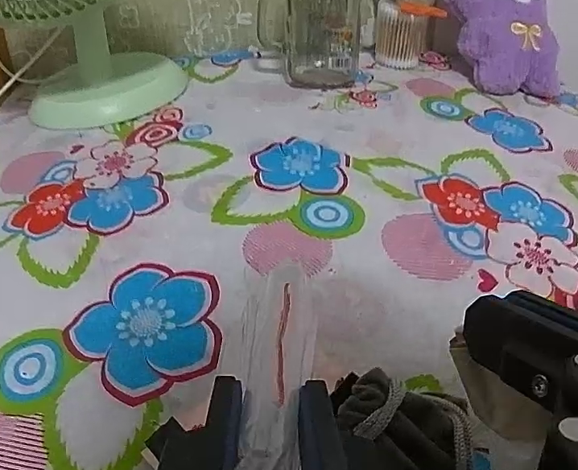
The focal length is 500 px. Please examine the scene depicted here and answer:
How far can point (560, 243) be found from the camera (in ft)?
1.002

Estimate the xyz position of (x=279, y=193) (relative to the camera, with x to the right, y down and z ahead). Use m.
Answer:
(-0.006, -0.029, 0.342)

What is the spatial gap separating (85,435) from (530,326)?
0.185 metres

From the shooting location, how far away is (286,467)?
0.114 meters

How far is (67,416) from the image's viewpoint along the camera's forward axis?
20.2 cm

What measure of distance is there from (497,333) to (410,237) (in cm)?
18.8

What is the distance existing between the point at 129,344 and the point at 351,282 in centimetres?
12.4

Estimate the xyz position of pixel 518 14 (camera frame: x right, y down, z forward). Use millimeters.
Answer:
(260, -251, 480)

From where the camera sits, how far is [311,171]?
14.42 inches

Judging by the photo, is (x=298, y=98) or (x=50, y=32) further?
(x=50, y=32)

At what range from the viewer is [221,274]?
27.8cm

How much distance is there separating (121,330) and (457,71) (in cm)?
49.7

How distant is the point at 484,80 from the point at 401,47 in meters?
0.104

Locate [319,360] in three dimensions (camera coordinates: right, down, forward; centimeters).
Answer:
(1.5, 6.0, 23.2)

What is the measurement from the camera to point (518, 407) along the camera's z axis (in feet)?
0.397

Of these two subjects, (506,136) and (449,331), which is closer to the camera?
(449,331)

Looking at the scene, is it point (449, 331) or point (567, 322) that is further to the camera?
point (449, 331)

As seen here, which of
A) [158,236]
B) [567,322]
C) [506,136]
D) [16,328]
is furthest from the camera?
[506,136]

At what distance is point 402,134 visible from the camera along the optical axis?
41.7 centimetres

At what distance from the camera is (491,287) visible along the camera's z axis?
27.1 cm

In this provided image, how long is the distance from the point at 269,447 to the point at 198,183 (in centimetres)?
26.0

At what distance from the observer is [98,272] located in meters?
0.278

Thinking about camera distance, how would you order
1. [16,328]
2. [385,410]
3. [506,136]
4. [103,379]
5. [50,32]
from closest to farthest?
1. [385,410]
2. [103,379]
3. [16,328]
4. [506,136]
5. [50,32]
